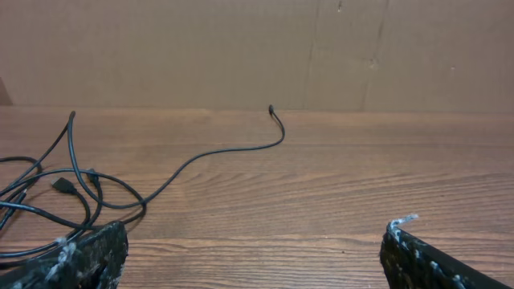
Is the small plug at pixel (61, 184) still farther away than 0.5 metres along the line the tool tip is pointing?
Answer:
no
How far must the arm move sideways so the gripper is aligned with the small plug at pixel (61, 184)? Roughly is fine. Tell me briefly.
Answer:
For the small plug at pixel (61, 184): 0.27 metres to the left.
